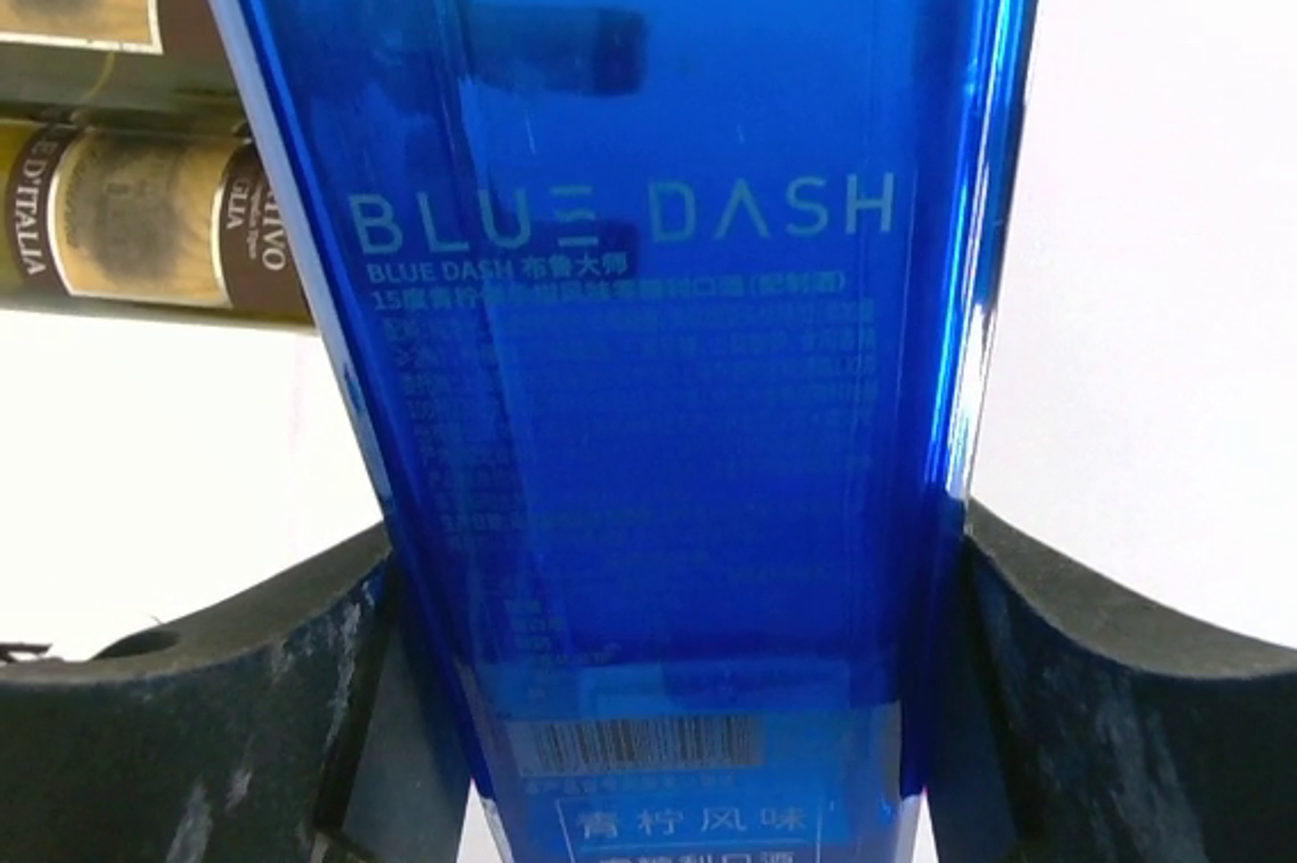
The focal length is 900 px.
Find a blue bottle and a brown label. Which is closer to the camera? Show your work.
Blue bottle: pixel (631, 92), depth ≈ 8.0 cm
Brown label: pixel (261, 277), depth ≈ 31.2 cm
Depths: 8.0 < 31.2
Closer: blue bottle
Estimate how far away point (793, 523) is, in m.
0.10
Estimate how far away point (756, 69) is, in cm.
8.0
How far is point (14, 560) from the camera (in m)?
0.41
